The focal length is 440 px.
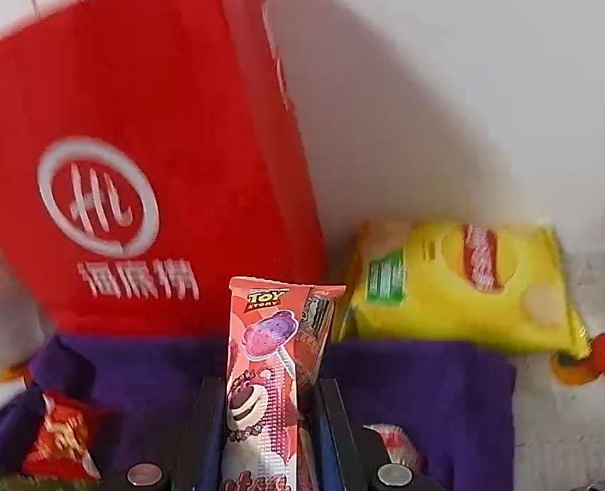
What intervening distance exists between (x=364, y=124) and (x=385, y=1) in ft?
0.314

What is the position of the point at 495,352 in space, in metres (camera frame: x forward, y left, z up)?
(0.280, -0.136, -0.072)

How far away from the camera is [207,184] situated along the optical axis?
0.223 m

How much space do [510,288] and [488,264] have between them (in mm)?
25

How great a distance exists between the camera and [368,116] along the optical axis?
315 mm

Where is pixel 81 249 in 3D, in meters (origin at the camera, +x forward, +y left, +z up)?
(0.272, 0.150, -0.001)

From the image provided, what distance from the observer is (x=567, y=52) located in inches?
10.23

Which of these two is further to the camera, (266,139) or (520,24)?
(520,24)

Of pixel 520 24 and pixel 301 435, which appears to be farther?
pixel 520 24

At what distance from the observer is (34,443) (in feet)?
0.856

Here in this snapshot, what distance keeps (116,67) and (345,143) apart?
0.191 meters

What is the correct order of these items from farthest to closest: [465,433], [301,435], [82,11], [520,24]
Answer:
[520,24] > [465,433] > [82,11] > [301,435]

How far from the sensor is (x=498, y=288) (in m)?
0.291

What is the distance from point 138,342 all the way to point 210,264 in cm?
10.4

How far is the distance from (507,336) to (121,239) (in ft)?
0.867

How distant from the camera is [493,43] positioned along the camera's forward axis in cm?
26.8

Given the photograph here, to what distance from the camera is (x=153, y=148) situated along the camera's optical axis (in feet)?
0.697

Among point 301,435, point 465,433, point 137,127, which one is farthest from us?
point 465,433

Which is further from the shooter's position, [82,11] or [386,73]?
[386,73]

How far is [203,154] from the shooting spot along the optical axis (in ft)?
0.693

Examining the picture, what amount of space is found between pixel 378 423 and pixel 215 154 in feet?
0.605

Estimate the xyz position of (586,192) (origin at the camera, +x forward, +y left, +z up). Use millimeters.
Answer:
(328, -252, 51)

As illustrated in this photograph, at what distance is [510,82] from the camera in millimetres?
284
